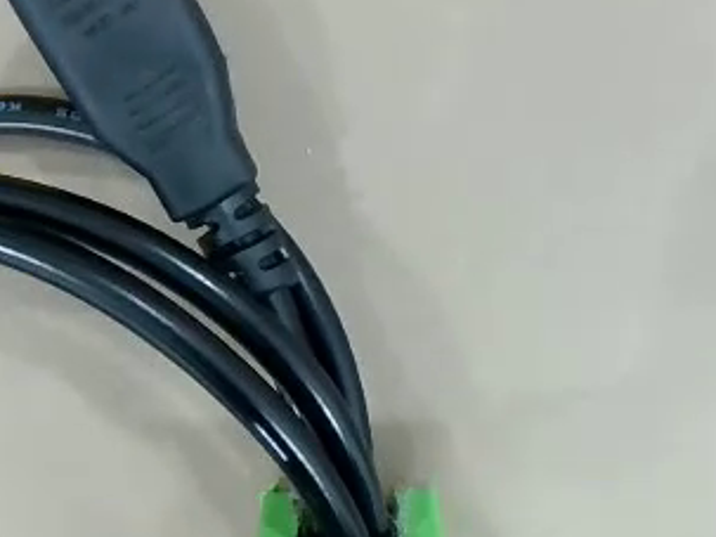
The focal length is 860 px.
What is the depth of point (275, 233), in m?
0.12
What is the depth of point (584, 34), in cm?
13.9
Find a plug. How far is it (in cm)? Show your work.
Location: (105, 3)
Edge pixels: (78, 113), (212, 32)
Size in pixels = √((212 − 78)² + (113 − 32)²) = 157 px
Physical size ≈ 2.2 cm
Distance = focal length × physical size / size in pixels = 860 × 2.2 / 157 = 12.1 cm
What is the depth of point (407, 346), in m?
0.15
